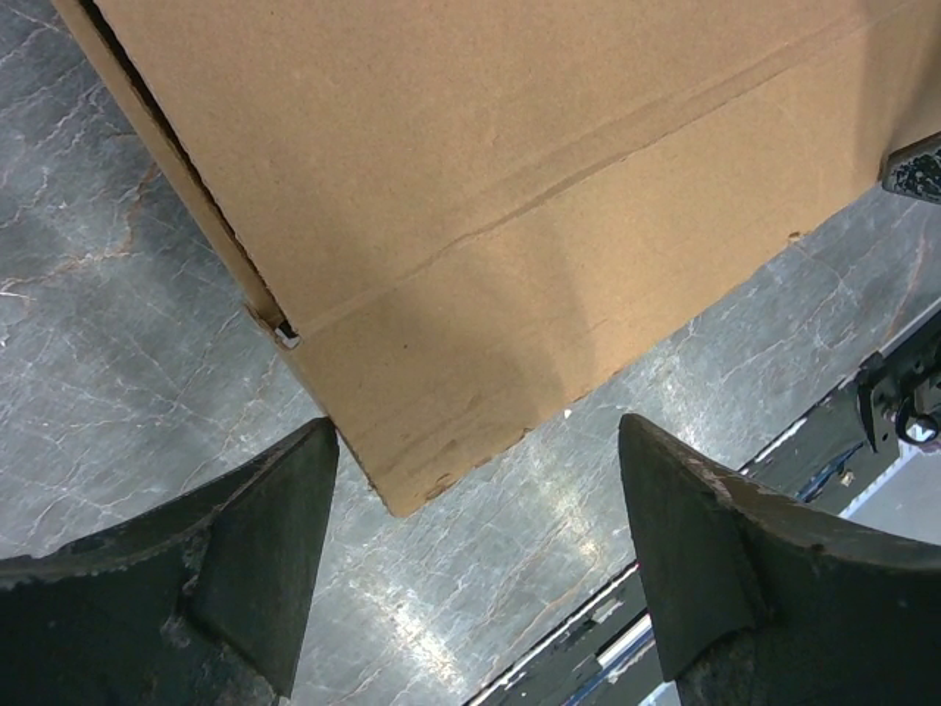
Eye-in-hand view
How far should I advance the hand so its fingertips are level with the cardboard at [481, 197]? Round it. Reply in plain English.

About 1 inch, forward only.

